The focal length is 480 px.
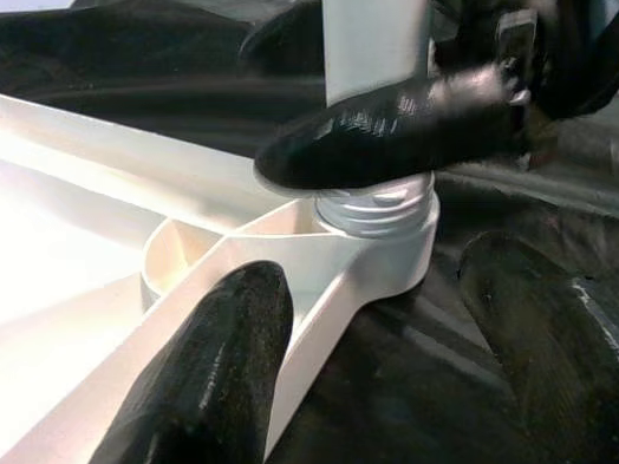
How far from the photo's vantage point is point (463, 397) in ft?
0.628

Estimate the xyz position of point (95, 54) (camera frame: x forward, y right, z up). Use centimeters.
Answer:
(41.7, -18.5, 15.4)

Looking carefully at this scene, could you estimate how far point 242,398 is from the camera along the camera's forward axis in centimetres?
6.8

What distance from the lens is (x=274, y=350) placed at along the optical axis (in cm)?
8.4

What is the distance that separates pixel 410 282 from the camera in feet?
0.766

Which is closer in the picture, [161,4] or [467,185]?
[467,185]

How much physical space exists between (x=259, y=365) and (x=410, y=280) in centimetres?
16.7

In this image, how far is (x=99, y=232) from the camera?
253mm

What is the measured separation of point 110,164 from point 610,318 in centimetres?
28.0

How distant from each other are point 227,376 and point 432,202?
0.177m

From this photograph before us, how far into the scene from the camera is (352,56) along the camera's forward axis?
174mm

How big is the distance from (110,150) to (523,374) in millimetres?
266

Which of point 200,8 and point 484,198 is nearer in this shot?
point 484,198

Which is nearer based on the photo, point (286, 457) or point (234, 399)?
point (234, 399)

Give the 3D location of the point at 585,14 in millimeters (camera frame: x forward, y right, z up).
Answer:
(128, 78, 61)

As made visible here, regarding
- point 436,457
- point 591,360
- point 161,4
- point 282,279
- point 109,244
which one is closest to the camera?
point 591,360

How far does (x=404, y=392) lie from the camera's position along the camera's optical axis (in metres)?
0.195

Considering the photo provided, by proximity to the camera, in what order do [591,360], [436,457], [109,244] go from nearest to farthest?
[591,360], [436,457], [109,244]

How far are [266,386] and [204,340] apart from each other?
0.050 ft

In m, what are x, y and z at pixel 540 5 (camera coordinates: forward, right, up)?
(0.131, 0.066, 0.065)

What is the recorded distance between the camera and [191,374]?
65 mm

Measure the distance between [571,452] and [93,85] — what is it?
41.8cm

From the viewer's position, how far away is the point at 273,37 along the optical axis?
20.7 cm
